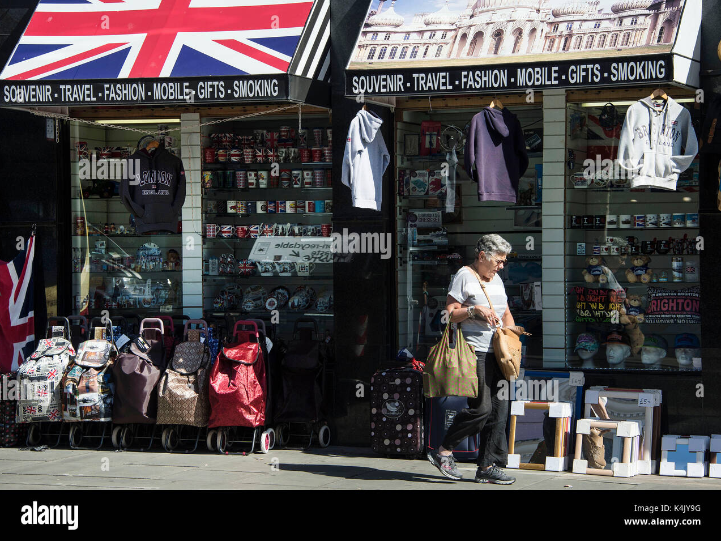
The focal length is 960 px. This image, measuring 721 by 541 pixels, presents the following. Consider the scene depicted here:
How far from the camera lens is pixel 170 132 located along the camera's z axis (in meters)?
10.8

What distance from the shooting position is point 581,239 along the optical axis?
30.4ft

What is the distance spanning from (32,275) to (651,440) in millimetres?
6637

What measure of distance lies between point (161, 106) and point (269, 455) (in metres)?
3.99

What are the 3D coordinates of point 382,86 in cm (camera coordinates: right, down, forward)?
(19, -166, 863)

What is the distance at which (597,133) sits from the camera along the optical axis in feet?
30.2

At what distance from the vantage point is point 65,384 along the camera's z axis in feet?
30.9

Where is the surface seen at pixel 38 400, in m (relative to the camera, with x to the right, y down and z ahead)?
(-3.18, 1.29, 9.45)

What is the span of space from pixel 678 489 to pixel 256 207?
5344 mm

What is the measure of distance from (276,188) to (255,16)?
6.36ft

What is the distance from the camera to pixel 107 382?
31.1 feet

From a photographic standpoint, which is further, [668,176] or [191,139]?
[191,139]

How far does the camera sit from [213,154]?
1063 centimetres

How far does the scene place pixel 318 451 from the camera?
938cm

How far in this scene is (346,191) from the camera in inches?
380

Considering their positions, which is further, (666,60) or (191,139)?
(191,139)

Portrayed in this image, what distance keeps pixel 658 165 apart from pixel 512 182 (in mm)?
1299

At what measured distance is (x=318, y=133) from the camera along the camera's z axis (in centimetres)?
1023

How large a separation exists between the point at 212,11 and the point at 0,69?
2580 millimetres

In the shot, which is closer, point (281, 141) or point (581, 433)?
point (581, 433)

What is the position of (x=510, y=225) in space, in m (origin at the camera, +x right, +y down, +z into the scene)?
(1.50, -0.45, 9.62)
